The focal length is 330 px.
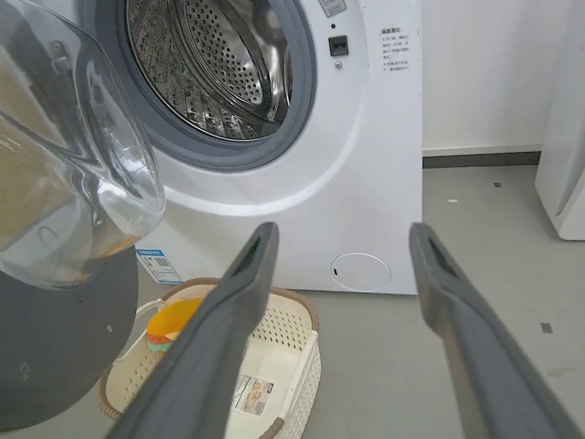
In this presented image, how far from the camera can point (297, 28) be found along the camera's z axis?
395 mm

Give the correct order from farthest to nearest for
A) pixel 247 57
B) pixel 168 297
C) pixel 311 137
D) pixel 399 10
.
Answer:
pixel 247 57, pixel 168 297, pixel 311 137, pixel 399 10

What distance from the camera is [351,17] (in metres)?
0.367

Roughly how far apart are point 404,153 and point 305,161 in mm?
152

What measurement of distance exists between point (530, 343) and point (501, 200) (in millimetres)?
415

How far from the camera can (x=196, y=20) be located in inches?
31.44

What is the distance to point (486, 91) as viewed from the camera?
78.8 cm

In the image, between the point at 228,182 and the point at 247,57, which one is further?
the point at 247,57

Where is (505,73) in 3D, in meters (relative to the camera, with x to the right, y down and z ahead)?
(0.523, -0.364, 0.748)

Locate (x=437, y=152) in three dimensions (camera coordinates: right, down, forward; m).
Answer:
(0.421, -0.196, 0.918)

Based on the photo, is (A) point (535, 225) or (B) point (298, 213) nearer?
(B) point (298, 213)

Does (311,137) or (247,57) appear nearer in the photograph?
(311,137)

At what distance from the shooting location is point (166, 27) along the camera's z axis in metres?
0.780

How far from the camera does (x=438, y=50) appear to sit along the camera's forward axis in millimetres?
765

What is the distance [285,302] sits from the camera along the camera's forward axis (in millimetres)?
556

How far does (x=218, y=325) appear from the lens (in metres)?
0.076

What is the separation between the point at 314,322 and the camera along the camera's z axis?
481 millimetres

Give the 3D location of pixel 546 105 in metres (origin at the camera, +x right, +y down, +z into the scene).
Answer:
(0.649, -0.294, 0.762)

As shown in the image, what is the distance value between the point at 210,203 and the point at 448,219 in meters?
0.568

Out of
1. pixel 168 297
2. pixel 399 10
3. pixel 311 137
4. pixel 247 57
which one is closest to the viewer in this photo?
pixel 399 10

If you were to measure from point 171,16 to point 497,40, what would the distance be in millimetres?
764

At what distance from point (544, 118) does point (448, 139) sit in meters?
0.249

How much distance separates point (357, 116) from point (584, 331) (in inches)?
21.02
